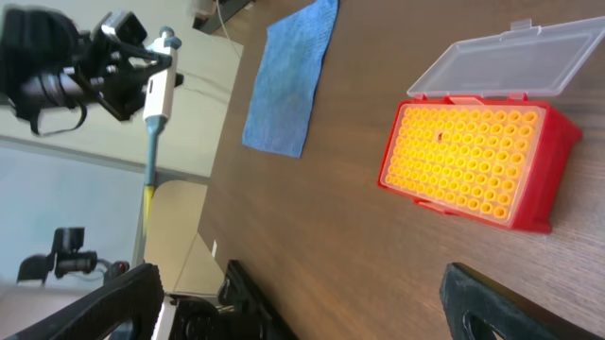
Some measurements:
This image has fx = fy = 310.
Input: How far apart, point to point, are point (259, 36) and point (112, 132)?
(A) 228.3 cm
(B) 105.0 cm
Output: (B)
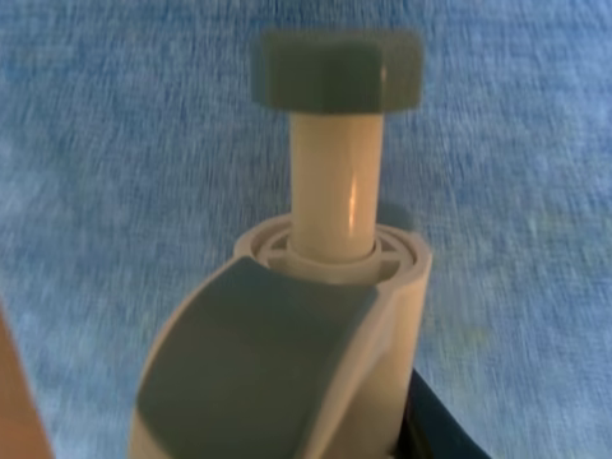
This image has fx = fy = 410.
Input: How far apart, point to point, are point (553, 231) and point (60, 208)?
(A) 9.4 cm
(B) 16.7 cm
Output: (B)
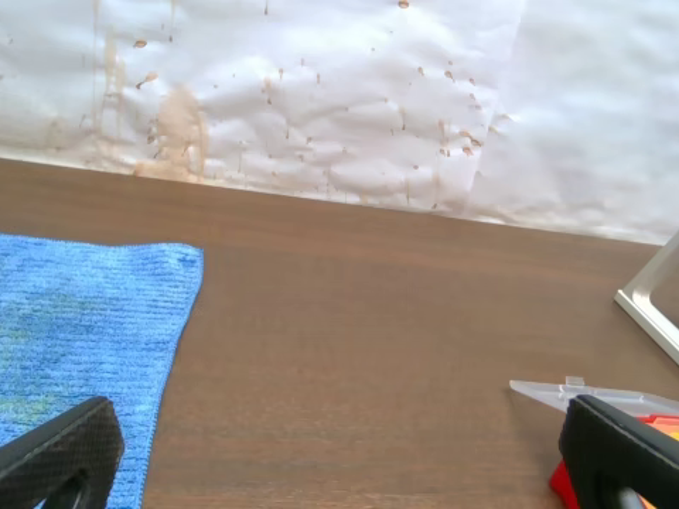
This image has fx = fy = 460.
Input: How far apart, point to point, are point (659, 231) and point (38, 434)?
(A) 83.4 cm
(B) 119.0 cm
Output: (A)
